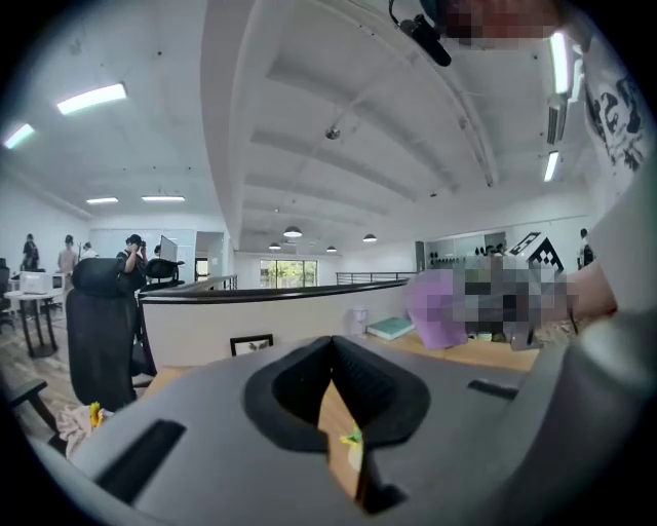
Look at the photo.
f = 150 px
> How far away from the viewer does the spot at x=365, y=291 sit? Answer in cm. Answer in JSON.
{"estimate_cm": 82}
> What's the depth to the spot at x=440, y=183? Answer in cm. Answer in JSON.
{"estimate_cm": 373}
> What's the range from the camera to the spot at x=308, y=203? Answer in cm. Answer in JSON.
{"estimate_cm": 489}
